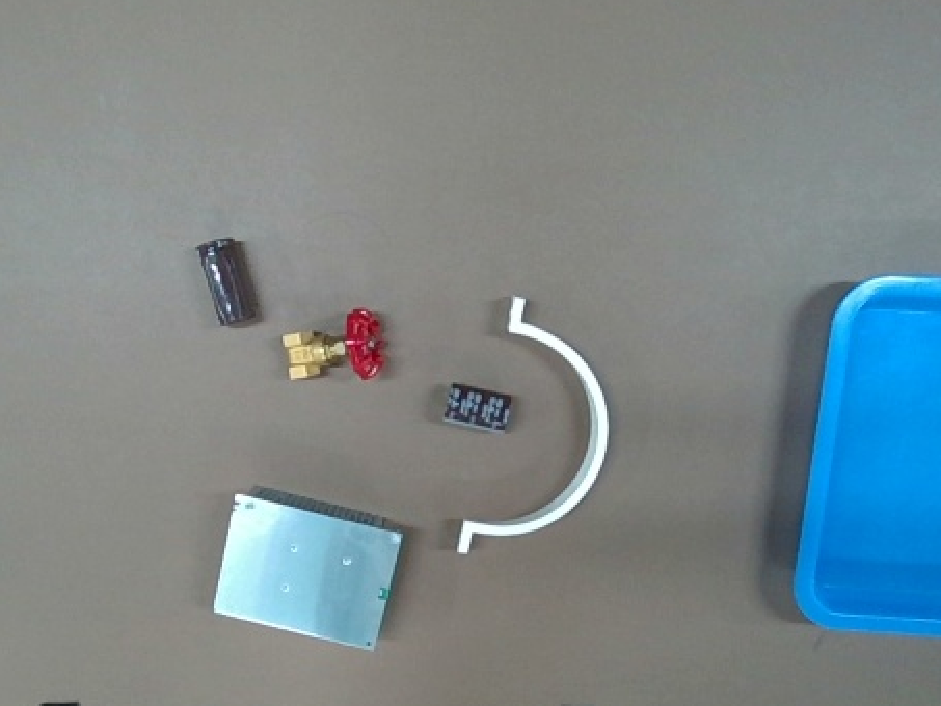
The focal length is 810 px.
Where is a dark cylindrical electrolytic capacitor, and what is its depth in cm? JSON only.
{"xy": [223, 256], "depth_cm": 59.2}
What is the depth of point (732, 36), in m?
0.563
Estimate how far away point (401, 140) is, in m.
0.591
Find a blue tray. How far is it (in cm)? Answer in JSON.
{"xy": [915, 526], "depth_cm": 61.4}
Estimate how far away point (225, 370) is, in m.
0.631
